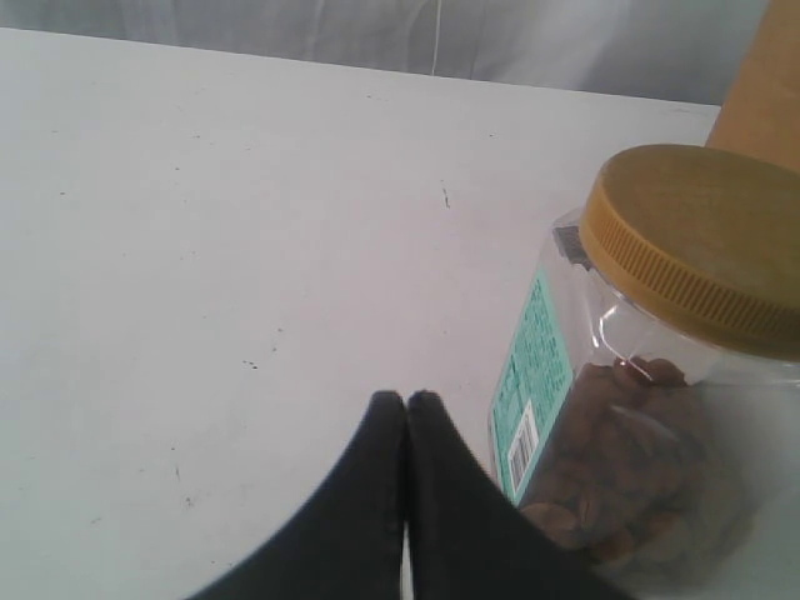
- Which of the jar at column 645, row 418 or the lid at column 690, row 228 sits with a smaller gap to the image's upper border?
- The lid.
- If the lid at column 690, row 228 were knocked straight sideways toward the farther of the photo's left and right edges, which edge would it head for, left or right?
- Left.
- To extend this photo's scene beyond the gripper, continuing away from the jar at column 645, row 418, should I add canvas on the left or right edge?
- Left.
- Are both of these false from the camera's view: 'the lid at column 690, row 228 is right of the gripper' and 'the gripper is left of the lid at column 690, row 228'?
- No.
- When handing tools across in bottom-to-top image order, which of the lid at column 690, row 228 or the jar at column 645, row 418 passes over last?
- The lid.
